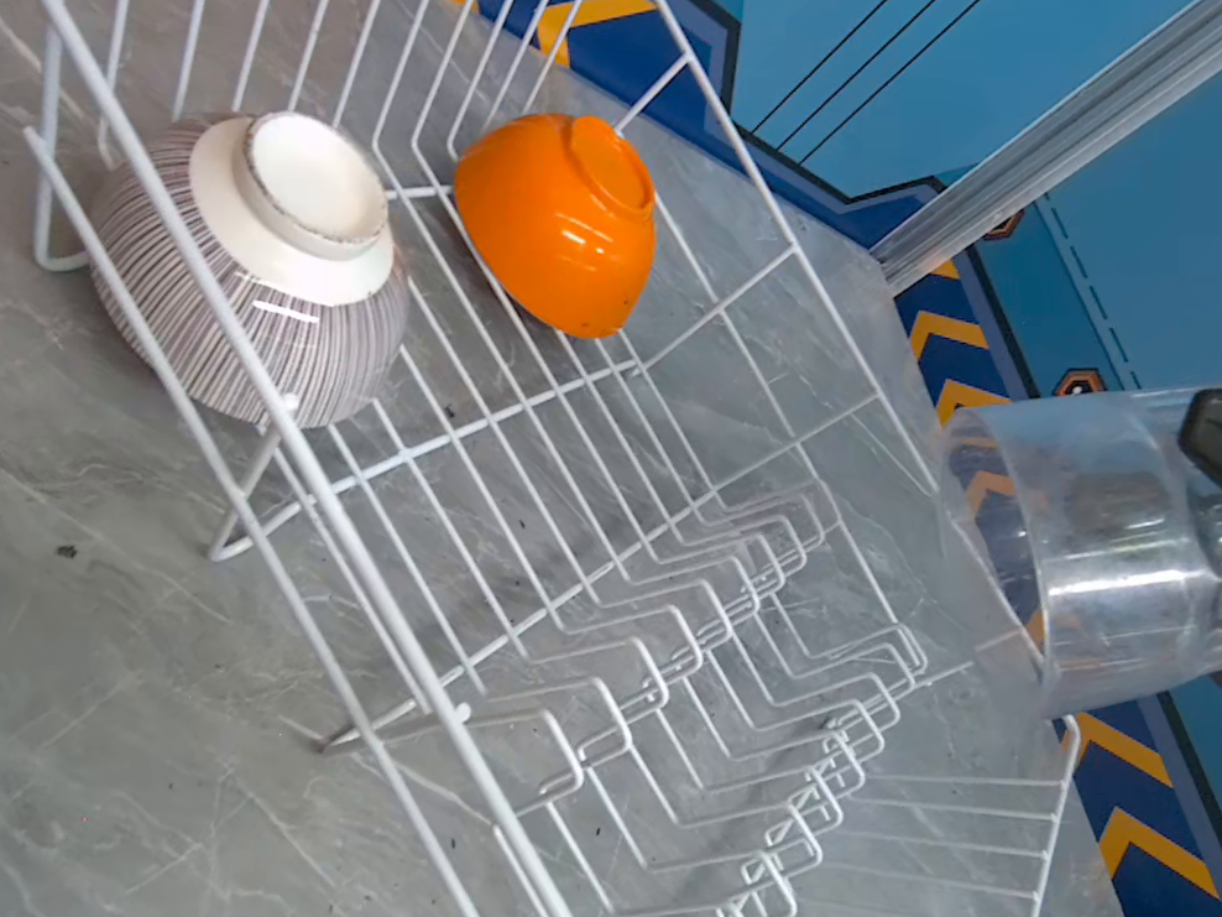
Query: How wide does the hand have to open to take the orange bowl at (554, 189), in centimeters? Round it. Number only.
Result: 10
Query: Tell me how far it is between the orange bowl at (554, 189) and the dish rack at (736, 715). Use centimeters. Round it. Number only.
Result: 27
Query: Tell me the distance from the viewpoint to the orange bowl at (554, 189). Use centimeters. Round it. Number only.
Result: 40
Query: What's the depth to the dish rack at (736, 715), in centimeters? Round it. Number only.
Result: 44
